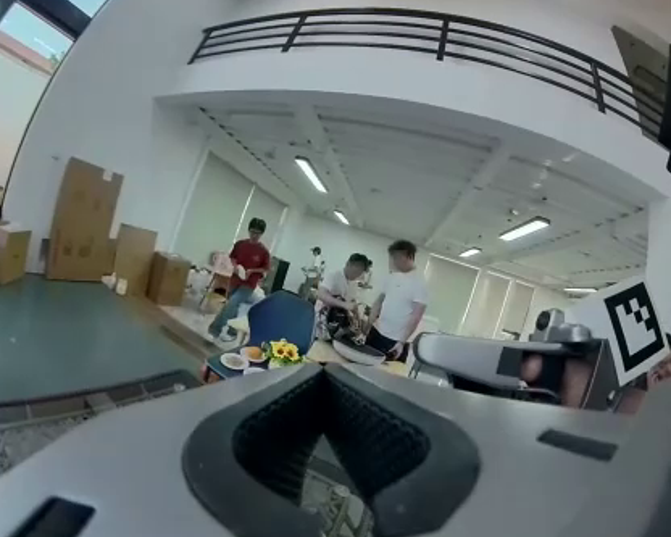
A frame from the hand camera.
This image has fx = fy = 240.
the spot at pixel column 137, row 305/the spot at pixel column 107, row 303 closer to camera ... The spot at pixel column 107, row 303.
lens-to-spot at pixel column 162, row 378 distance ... 56 cm.
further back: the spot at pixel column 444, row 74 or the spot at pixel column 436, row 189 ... The spot at pixel column 436, row 189.
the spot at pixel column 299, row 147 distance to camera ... 342 cm.
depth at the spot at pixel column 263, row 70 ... 179 cm.
